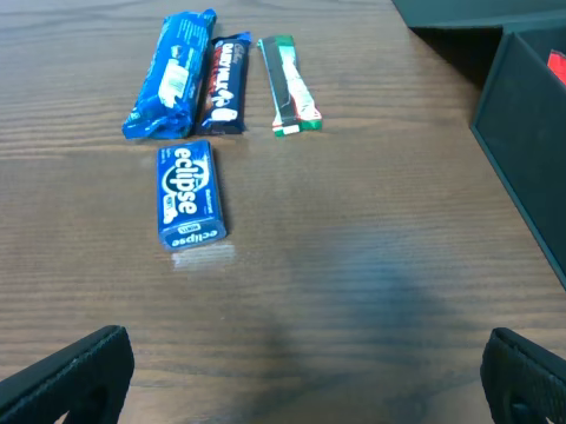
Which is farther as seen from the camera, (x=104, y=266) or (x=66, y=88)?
(x=66, y=88)

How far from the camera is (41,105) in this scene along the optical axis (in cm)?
36.4

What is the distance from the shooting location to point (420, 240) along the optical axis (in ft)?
0.78

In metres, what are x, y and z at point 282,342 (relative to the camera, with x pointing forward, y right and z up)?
(0.209, 0.000, -0.071)

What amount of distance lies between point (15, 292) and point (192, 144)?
14.5cm

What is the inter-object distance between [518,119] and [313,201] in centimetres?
14.2

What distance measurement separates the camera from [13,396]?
0.210 ft

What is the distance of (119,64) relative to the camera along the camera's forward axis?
397 mm

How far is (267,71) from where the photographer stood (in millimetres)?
364

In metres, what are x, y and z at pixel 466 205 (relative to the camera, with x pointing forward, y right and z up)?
(0.252, 0.124, 0.004)

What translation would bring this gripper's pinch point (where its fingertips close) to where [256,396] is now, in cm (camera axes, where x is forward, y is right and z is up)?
(9.9, -1.8, -5.9)

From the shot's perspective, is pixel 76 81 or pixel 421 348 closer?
pixel 421 348

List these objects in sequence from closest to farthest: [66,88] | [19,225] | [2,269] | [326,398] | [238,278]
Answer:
[326,398], [238,278], [2,269], [19,225], [66,88]

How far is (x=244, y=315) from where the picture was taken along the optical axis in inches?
8.69

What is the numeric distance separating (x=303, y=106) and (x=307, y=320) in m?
0.17

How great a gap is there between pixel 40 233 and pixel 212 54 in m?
0.21

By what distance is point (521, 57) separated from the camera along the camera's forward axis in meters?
0.22

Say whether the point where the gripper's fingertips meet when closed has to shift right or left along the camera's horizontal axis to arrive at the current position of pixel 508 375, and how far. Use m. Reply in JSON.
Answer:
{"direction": "right", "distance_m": 0.045}

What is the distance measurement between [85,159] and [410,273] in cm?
26.3

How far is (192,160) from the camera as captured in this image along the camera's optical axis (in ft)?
0.87

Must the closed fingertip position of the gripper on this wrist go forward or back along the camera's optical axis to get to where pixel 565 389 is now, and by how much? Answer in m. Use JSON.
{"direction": "back", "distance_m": 0.033}

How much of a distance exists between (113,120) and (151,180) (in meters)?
0.09

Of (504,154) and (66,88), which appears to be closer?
(504,154)

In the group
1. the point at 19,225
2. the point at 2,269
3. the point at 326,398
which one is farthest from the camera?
the point at 19,225

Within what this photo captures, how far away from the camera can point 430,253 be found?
0.23m

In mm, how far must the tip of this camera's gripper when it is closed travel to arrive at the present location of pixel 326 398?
113

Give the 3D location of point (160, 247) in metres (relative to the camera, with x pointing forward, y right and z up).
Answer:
(0.255, -0.079, -0.023)
